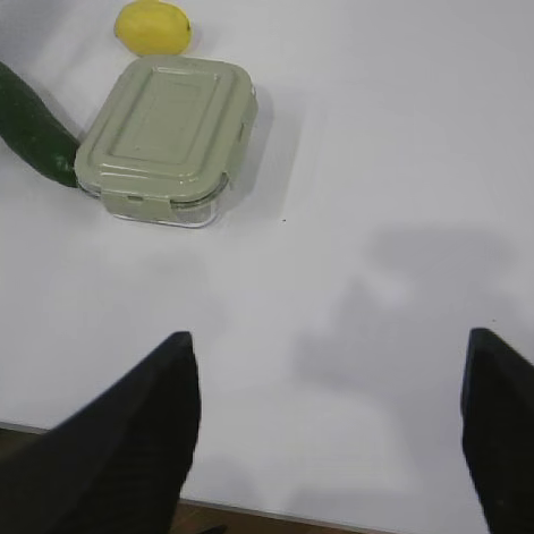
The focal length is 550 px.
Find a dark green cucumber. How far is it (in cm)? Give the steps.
Pixel: (19, 120)
Edges: (3, 139), (43, 103)
Size in pixels = √((43 - 3)² + (139 - 103)²) = 54 px
Physical size ≈ 4.0 cm
Depth = focal length · physical size / size in pixels = 550 · 4.0 / 54 = 40.7 cm
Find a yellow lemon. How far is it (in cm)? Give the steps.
Pixel: (153, 28)
Edges: (115, 27), (191, 27)
Size in pixels = 191 - 115 = 76 px
Physical size ≈ 6.4 cm
Depth = focal length · physical size / size in pixels = 550 · 6.4 / 76 = 46.3 cm
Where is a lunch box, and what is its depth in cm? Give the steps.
Pixel: (171, 136)
Edges: (105, 101), (236, 174)
Size in pixels = √((236 - 105)² + (174 - 101)²) = 150 px
Physical size ≈ 10.9 cm
Depth = focal length · physical size / size in pixels = 550 · 10.9 / 150 = 40.0 cm
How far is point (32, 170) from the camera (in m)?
0.43
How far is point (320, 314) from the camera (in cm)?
36.9
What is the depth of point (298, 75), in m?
0.50
